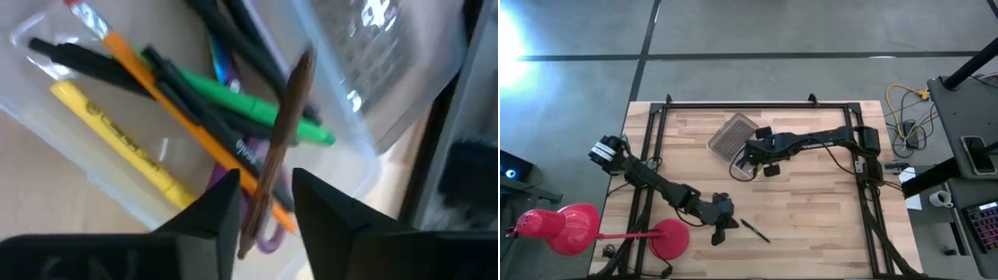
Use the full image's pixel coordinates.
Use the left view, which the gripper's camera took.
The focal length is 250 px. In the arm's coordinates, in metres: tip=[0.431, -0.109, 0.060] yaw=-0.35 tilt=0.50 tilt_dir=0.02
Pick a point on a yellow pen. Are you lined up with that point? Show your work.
Yellow pen: pixel (114, 129)
Going straight down, the gripper lands at: (263, 178)
Gap right in the picture ~ -0.059 m
Gap up in the picture ~ 0.019 m
Picture right, in the arm's axes = (cos(yaw), sin(yaw)) = (cos(-0.35), sin(-0.35)) = (0.939, -0.343)
Picture up, in the arm's axes = (-sin(yaw), cos(yaw)) = (0.343, 0.939)
Move = gap right * picture right + gap up * picture up = -0.059 * (0.939, -0.343) + 0.019 * (0.343, 0.939) = (-0.049, 0.038) m
Target = tip + move = (0.431, -0.109) + (-0.049, 0.038) = (0.382, -0.071) m
Length of the move = sqrt((-0.049)**2 + 0.038**2) = 0.062 m
Lined up (within 0.02 m)? 0.062 >= 0.02, so no
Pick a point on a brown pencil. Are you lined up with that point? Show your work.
Brown pencil: pixel (279, 133)
Going straight down, the gripper lands at: (263, 178)
Gap right in the picture ~ 0.005 m
Gap up in the picture ~ 0.022 m
Picture right, in the arm's axes = (cos(yaw), sin(yaw)) = (cos(-0.35), sin(-0.35)) = (0.939, -0.343)
Picture up, in the arm's axes = (-sin(yaw), cos(yaw)) = (0.343, 0.939)
Move = gap right * picture right + gap up * picture up = 0.005 * (0.939, -0.343) + 0.022 * (0.343, 0.939) = (0.012, 0.019) m
Target = tip + move = (0.431, -0.109) + (0.012, 0.019) = (0.443, -0.090) m
Length of the move = sqrt(0.012**2 + 0.019**2) = 0.022 m
Lined up (within 0.02 m)? 0.022 >= 0.02, so no
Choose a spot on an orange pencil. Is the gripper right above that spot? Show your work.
Orange pencil: pixel (155, 85)
Going straight down, the gripper lands at: (263, 178)
Gap right in the picture ~ -0.038 m
Gap up in the picture ~ 0.041 m
Picture right, in the arm's axes = (cos(yaw), sin(yaw)) = (cos(-0.35), sin(-0.35)) = (0.939, -0.343)
Picture up, in the arm's axes = (-sin(yaw), cos(yaw)) = (0.343, 0.939)
Move = gap right * picture right + gap up * picture up = -0.038 * (0.939, -0.343) + 0.041 * (0.343, 0.939) = (-0.022, 0.052) m
Target = tip + move = (0.431, -0.109) + (-0.022, 0.052) = (0.409, -0.057) m
Length of the move = sqrt((-0.022)**2 + 0.052**2) = 0.056 m
Lined up (within 0.02 m)? 0.056 >= 0.02, so no
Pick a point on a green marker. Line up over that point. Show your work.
Green marker: pixel (257, 105)
Going straight down, the gripper lands at: (263, 178)
Gap right in the picture ~ 0.017 m, after correcting for the viewing angle (in raw pixels, the point is left of the landing spot)
Gap up in the picture ~ 0.031 m
Picture right, in the arm's axes = (cos(yaw), sin(yaw)) = (cos(-0.35), sin(-0.35)) = (0.939, -0.343)
Picture up, in the arm's axes = (-sin(yaw), cos(yaw)) = (0.343, 0.939)
Move = gap right * picture right + gap up * picture up = 0.017 * (0.939, -0.343) + 0.031 * (0.343, 0.939) = (0.027, 0.023) m
Target = tip + move = (0.431, -0.109) + (0.027, 0.023) = (0.458, -0.086) m
Length of the move = sqrt(0.027**2 + 0.023**2) = 0.035 m
Lined up before moving (within 0.02 m)? 0.035 >= 0.02, so no
